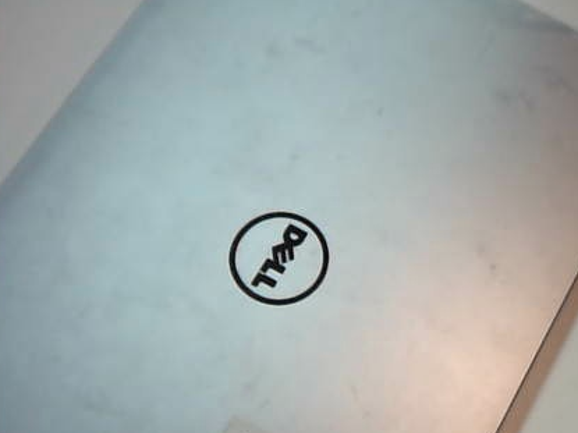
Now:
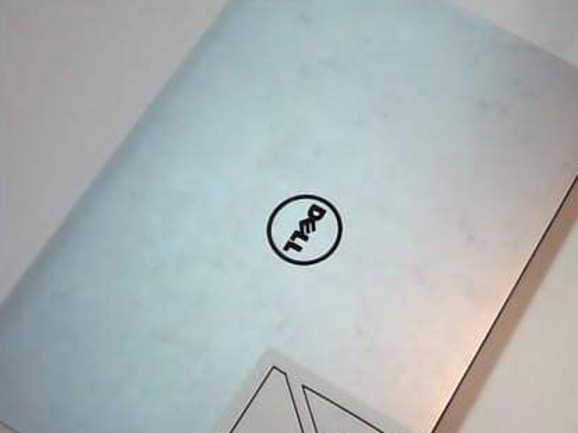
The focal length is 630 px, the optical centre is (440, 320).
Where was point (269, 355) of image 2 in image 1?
[235, 426]
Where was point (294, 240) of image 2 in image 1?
[266, 271]
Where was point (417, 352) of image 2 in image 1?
[428, 417]
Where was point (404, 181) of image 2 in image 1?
[407, 194]
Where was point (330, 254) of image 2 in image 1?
[314, 289]
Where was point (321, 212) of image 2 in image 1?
[300, 235]
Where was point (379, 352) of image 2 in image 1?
[380, 419]
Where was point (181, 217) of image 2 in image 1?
[114, 243]
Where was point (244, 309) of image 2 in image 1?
[201, 365]
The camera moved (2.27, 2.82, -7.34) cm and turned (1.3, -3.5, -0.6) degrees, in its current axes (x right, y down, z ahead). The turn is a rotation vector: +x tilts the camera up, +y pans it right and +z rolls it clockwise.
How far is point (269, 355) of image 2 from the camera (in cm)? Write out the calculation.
Same point in image 1: (235, 426)
Lens distortion: small
With the camera's turn undone = (235, 426) rotated by (-1.3, 3.5, 0.6) degrees = (275, 437)
Shift in y = 437 − 355 = 82 px
Pixels from centre = 437 − 320 = 117 px
Depth = (focal length × move down − pixels from centre × move ahead) / shift = (630 × 2.82 − 117 × (-7.34)) / 82 = (1776.6 − (-858.78)) / 82 = 2635.38 / 82 = 32.1 cm
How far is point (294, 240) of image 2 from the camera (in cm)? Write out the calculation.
Same point in image 1: (266, 271)
Lens distortion: small
With the camera's turn undone = (266, 271) rotated by (-1.3, 3.5, 0.6) degrees = (307, 284)
Shift in y = 284 − 240 = 44 px
Pixels from centre = 284 − 320 = -36 px
Depth = (focal length × move down − pixels from centre × move ahead) / shift = (630 × 2.82 − (-36) × (-7.34)) / 44 = (1776.6 − 264.24) / 44 = 1512.36 / 44 = 34.4 cm
